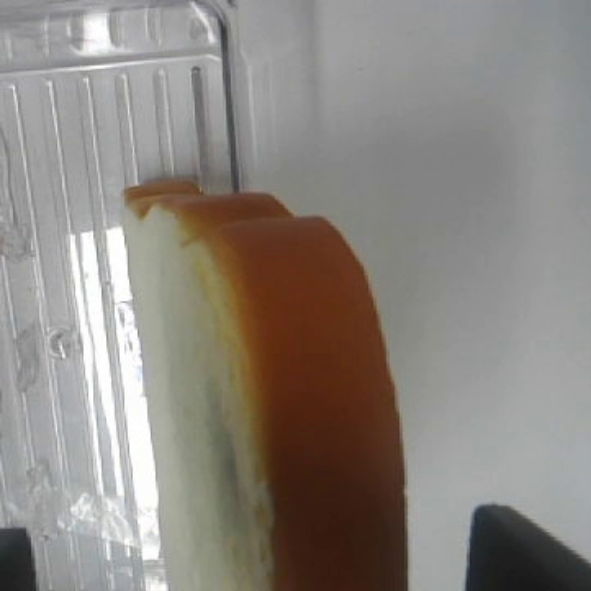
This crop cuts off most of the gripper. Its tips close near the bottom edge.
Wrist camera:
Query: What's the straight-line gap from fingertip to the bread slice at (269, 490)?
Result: 0.7 inches
